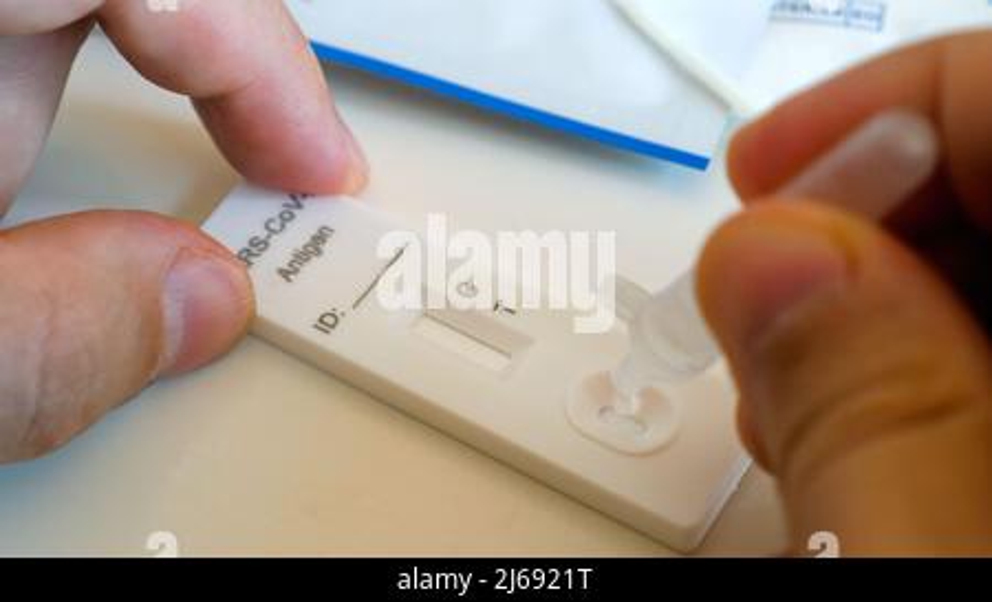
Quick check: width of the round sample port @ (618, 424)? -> ~7 mm
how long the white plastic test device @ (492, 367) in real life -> ~65 mm
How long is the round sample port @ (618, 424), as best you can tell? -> ~12 mm
